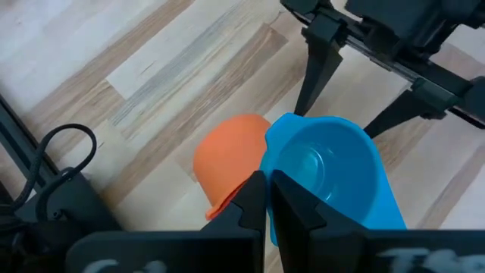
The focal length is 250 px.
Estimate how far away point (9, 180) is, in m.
0.286
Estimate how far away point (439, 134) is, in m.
0.231
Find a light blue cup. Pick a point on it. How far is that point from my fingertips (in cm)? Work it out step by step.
Where the fingertips would meet: pixel (267, 181), depth: about 11.0 cm
Light blue cup: pixel (322, 150), depth: about 13.1 cm
Forward = object depth - fingertip depth = 13.1 - 11.0 = 2.1 cm
Right of the fingertips: about 3.1 cm
Down from the fingertips: about -1.3 cm
Total distance = sqrt(forward^2 + right^2 + down^2) = sqrt(2.1^2 + 3.1^2 + (-1.3)^2) = 4.0 cm
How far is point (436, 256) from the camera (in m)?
0.036
